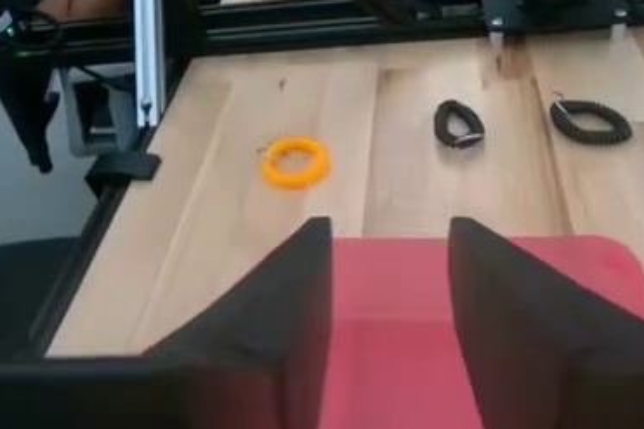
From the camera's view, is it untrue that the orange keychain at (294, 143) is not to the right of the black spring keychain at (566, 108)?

No.

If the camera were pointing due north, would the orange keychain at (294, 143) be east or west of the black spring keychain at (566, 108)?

West.

